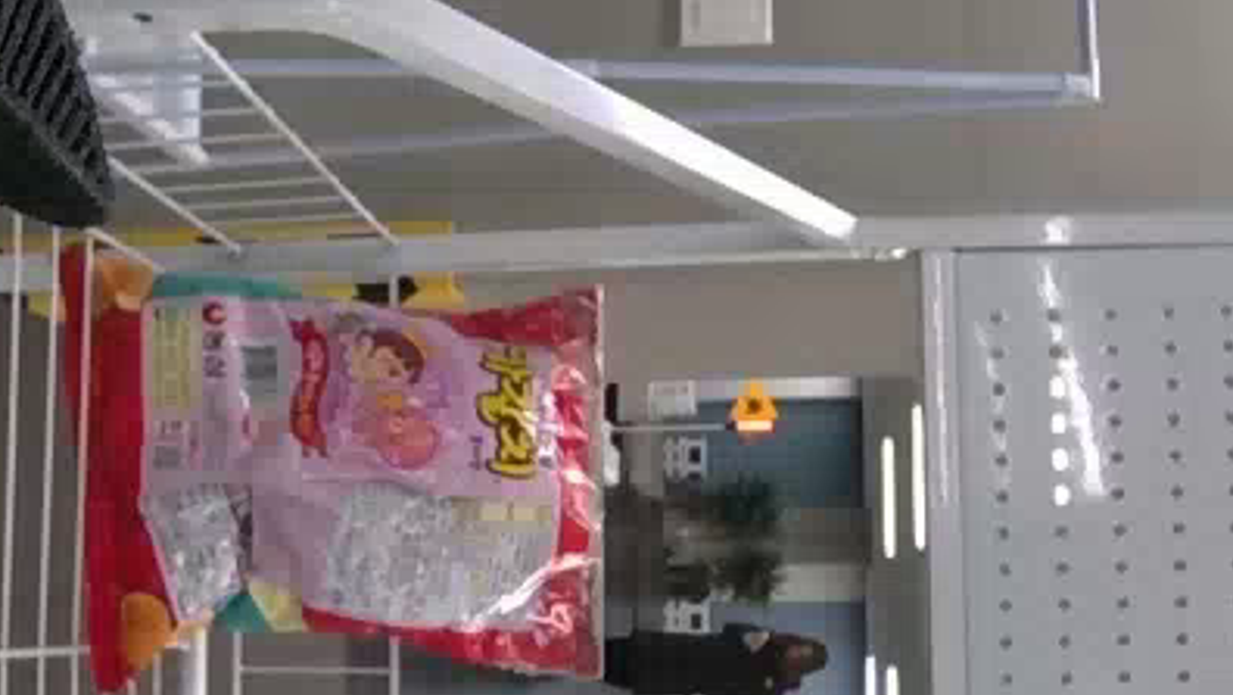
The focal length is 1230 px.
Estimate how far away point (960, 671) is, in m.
0.538
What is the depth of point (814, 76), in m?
1.321
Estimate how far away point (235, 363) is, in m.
0.490
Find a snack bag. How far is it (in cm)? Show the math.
Location: (322, 465)
Edges: (91, 469), (586, 453)
Apparent size = √((586 − 91)² + (469 − 453)²) = 495 px
Real size ≈ 20.4 cm
Distance = focal length × real size / apparent size = 1230 × 20.4 / 495 = 50.7 cm
